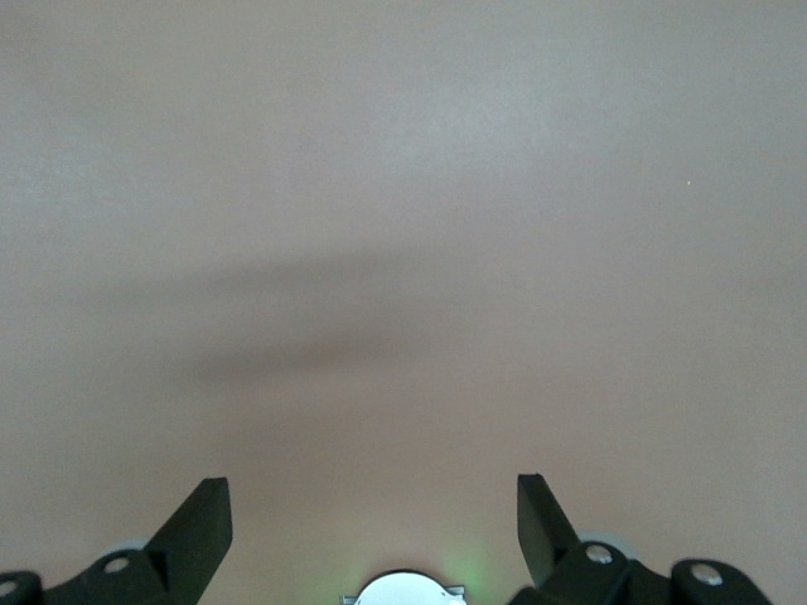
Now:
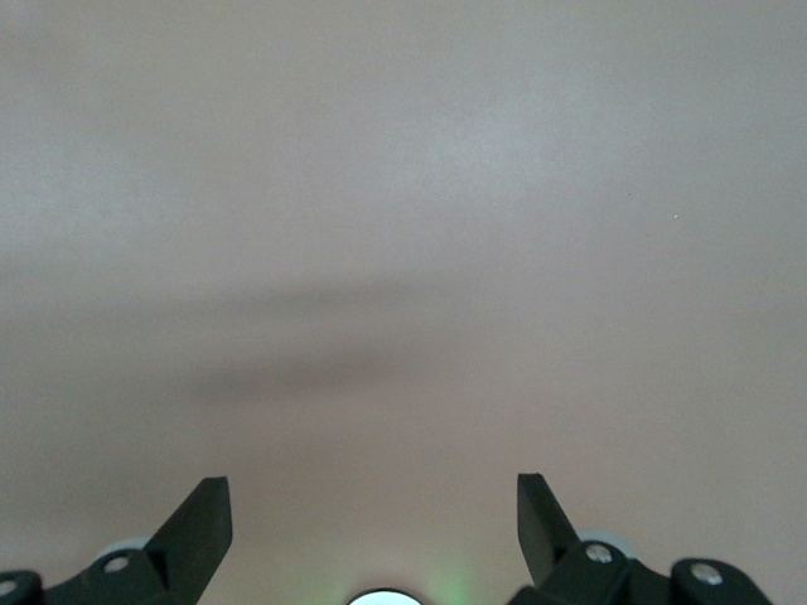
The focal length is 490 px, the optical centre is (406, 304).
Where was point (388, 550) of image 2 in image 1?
[402, 531]
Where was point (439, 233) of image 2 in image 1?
[444, 209]
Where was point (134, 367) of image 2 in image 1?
[133, 360]
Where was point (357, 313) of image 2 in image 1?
[362, 295]
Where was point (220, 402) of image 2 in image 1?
[224, 392]
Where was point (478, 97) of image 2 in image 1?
[481, 63]
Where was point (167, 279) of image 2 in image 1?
[161, 268]
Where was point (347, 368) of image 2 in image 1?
[353, 352]
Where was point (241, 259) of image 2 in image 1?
[238, 244]
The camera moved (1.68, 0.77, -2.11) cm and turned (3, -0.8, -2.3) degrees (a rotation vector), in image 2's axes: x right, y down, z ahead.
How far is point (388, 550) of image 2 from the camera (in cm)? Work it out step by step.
In image 1: (402, 531)
Lens distortion: small
Corrected for the turn = (402, 531) rotated by (-3, 0.8, 2.3) degrees = (399, 563)
Disparity in y = 563 - 550 = 13 px
Pixels from centre = 563 - 304 = 259 px
Depth = (focal length * move down - pixels from centre * move ahead) / disparity = (490 * 0.77 - 259 * (-2.11)) / 13 = (377.3 - (-546.49)) / 13 = 923.79 / 13 = 71.1 cm
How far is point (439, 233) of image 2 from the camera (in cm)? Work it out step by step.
In image 1: (444, 209)
Lens distortion: small
Corrected for the turn = (444, 209) rotated by (-3, 0.8, 2.3) degrees = (454, 237)
Disparity in x = 454 - 439 = 15 px
Pixels from centre = 454 - 406 = 48 px
Depth = (focal length * move right - pixels from centre * move ahead) / disparity = (490 * 1.68 - 48 * (-2.11)) / 15 = (823.2 - (-101.28)) / 15 = 924.48 / 15 = 61.6 cm
